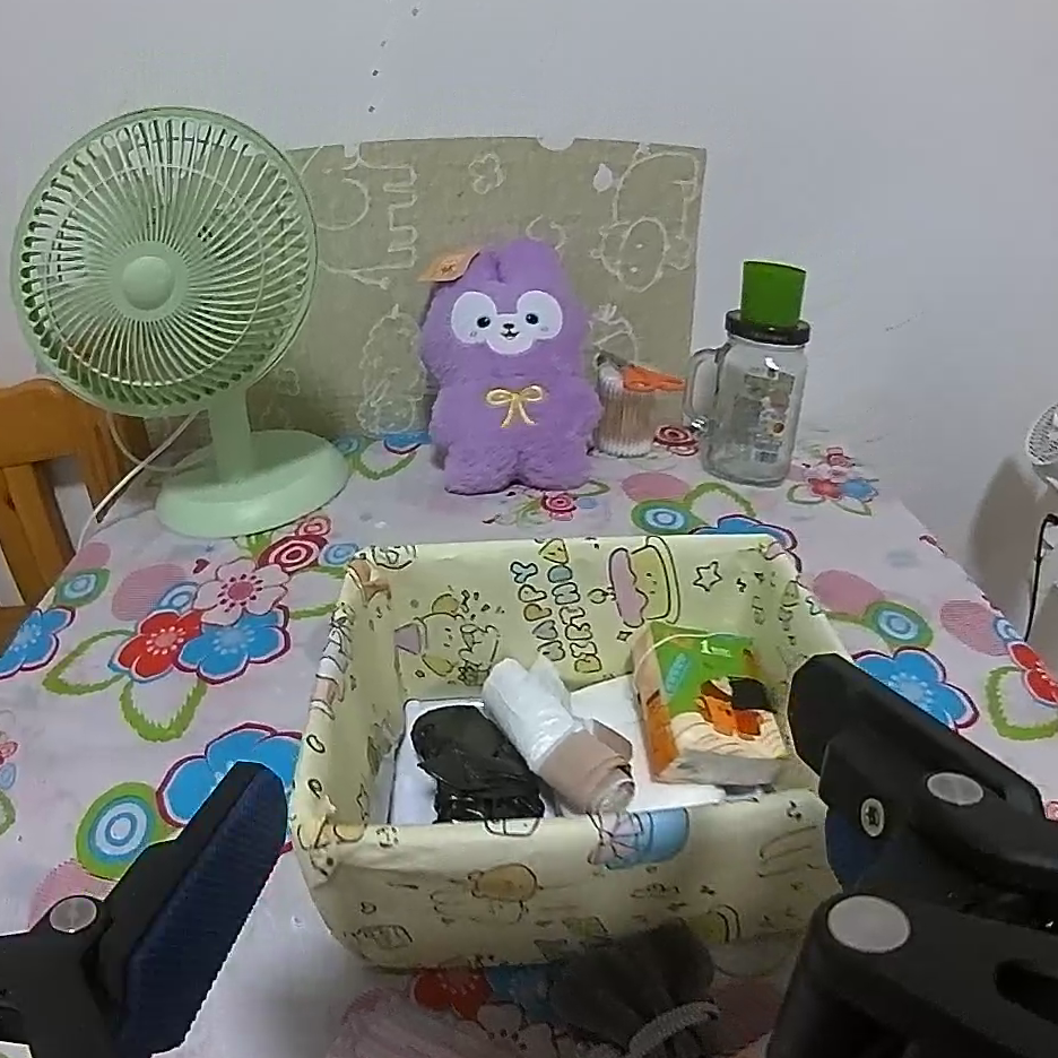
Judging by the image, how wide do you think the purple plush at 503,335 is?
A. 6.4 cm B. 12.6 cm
B.
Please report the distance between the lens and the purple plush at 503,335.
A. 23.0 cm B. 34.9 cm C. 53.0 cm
C.
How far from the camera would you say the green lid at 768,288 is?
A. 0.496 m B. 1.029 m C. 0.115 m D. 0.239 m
A.
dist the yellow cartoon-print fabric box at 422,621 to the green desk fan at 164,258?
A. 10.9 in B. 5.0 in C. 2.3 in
A.
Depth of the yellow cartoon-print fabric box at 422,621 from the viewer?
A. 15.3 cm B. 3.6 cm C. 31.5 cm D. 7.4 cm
C.
